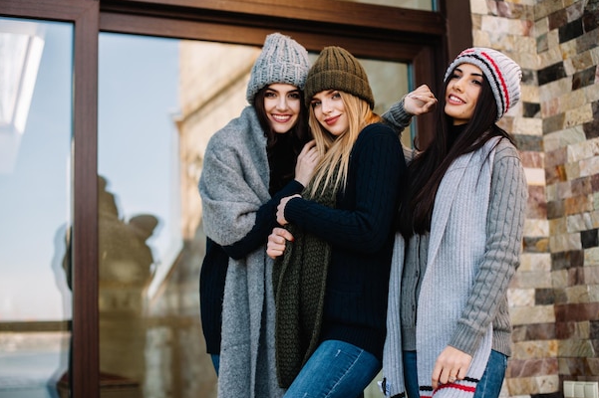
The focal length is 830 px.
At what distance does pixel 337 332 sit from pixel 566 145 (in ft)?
5.89

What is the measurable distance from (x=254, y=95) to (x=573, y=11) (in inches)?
64.4

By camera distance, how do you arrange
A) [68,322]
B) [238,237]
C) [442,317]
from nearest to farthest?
[442,317] < [238,237] < [68,322]

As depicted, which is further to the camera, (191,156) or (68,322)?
(191,156)

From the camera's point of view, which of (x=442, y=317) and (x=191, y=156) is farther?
(x=191, y=156)

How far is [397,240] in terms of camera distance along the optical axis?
7.19 feet

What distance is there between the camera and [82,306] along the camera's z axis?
3.13m

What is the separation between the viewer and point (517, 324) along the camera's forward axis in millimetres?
3514

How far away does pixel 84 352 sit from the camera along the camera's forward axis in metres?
3.11

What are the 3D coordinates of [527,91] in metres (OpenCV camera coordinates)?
(1.01, -0.48, 3.67)

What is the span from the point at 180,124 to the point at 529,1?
171cm

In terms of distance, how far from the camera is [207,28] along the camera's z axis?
3481 millimetres

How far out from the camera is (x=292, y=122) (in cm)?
264

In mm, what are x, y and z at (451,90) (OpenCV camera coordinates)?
(396, -283, 2147)

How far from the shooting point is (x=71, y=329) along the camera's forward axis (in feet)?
10.4

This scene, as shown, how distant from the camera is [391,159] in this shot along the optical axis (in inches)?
87.6

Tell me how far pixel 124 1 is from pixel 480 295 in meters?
2.06

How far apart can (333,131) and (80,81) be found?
4.25 ft

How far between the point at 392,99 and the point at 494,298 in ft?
6.68

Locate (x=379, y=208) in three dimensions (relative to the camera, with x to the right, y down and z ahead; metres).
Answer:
(0.21, 0.02, 2.16)

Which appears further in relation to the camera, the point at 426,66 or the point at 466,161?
the point at 426,66

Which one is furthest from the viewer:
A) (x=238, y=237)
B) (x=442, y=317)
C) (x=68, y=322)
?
(x=68, y=322)

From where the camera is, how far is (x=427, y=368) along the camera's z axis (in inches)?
79.3
